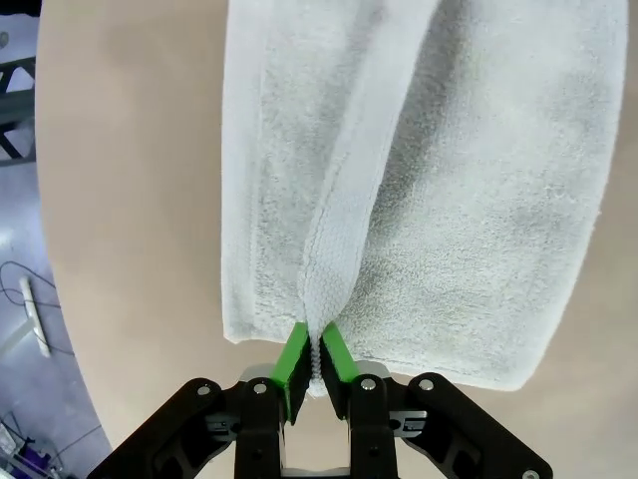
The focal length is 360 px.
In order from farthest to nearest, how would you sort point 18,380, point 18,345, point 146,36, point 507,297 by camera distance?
point 18,380, point 18,345, point 507,297, point 146,36

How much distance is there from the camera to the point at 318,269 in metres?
0.148

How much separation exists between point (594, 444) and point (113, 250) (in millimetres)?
394

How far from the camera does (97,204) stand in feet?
0.556

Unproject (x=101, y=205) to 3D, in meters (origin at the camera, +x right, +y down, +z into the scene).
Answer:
(-0.116, -0.022, 0.170)

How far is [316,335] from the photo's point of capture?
0.470ft

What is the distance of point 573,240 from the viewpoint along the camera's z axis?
150 mm

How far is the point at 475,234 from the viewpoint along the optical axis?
0.502 ft

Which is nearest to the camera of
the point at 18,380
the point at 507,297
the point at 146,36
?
the point at 146,36

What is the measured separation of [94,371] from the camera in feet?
0.740

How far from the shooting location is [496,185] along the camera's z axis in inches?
5.68

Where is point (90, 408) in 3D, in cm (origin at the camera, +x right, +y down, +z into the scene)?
(-129.5, 92.5, 162.8)

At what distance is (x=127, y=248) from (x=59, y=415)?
2.484 meters

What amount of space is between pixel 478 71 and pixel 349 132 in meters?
0.062

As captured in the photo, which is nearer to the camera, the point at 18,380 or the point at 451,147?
the point at 451,147

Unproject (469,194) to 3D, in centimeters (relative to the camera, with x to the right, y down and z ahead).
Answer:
(6.6, -2.2, 14.7)

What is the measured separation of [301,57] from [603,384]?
0.908ft

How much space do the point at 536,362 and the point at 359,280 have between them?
123 millimetres

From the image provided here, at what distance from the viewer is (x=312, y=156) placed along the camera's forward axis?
0.485 ft

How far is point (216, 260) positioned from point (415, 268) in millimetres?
96

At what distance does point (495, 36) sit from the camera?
12.1 cm

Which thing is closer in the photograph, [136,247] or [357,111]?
[357,111]
